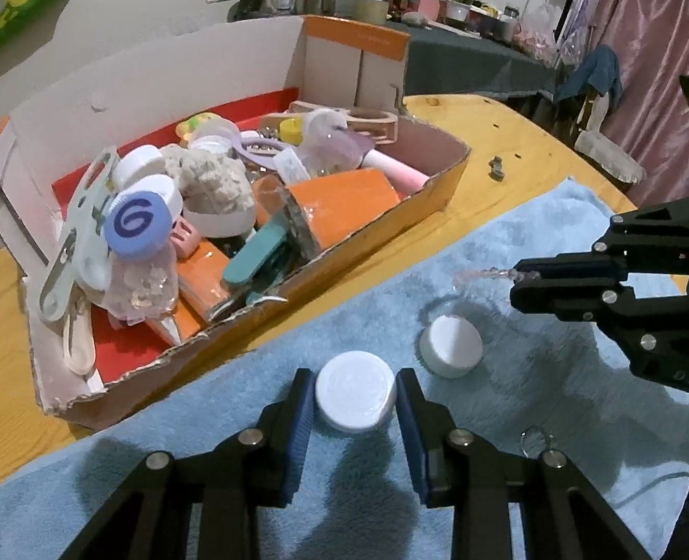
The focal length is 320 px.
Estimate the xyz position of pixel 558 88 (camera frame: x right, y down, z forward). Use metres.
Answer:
(1.279, -1.191, 1.343)

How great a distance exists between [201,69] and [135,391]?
0.25 metres

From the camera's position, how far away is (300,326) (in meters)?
0.16

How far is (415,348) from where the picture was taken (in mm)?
155

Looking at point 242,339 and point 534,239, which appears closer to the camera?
point 242,339

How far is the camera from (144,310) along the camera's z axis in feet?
0.36

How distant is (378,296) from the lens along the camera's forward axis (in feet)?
0.56

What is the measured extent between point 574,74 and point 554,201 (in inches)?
75.51

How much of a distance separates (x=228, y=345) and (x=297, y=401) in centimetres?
6.4

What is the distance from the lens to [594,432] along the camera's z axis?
0.13 metres

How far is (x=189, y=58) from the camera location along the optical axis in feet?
0.63

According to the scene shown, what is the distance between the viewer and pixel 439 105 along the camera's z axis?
385 millimetres

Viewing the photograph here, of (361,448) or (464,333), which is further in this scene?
(464,333)

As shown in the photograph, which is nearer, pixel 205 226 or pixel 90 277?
pixel 90 277

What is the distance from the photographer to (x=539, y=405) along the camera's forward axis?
0.460 feet

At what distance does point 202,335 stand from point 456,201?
0.710 ft

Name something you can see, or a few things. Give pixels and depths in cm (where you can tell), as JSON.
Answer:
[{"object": "small metal ring", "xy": [535, 439]}, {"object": "blue towel", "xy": [216, 403], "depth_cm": 12.7}, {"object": "white round cap", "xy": [357, 397], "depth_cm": 11.0}, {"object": "cardboard box", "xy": [389, 227]}]

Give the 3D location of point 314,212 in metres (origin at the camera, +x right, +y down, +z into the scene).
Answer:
(-0.013, -0.028, 0.131)
